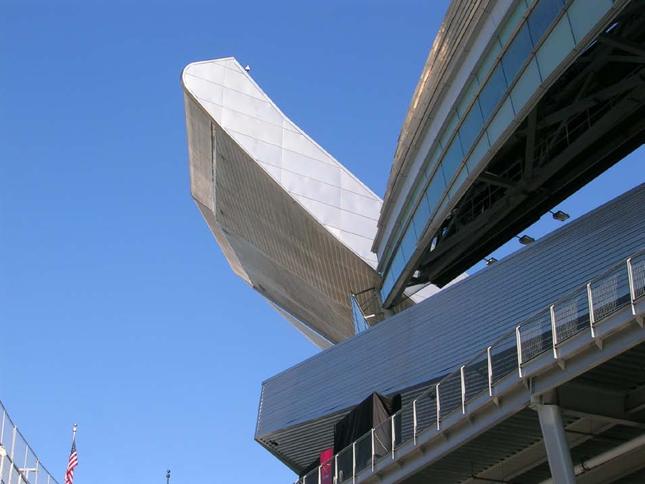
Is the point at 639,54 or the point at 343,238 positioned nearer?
the point at 639,54

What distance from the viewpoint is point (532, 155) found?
78.9ft

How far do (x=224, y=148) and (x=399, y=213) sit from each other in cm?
1057

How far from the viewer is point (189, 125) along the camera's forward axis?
39.8 meters

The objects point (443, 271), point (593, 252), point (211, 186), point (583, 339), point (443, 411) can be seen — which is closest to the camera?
point (583, 339)

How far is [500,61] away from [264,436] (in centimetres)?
1704

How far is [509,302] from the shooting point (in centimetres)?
2436

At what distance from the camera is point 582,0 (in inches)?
730

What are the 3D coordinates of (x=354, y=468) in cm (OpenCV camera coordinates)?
(73, 514, 2009)

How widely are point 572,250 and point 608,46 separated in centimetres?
517

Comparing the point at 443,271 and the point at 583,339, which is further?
the point at 443,271

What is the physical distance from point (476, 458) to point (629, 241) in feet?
22.3

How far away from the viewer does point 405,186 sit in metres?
29.9

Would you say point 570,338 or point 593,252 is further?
point 593,252

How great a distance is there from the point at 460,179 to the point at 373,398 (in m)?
6.55

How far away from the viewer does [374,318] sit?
3644 cm

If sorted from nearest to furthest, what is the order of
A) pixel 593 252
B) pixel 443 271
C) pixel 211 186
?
pixel 593 252 → pixel 443 271 → pixel 211 186

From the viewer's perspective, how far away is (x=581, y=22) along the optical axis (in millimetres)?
18641

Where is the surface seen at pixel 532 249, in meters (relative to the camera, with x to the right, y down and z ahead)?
(5.76, 0.19, 24.31)

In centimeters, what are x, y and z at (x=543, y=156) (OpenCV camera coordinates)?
(629, -244, 2528)

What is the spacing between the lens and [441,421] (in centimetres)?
1772

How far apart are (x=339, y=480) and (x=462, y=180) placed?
9137 millimetres

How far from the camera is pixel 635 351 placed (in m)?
14.4
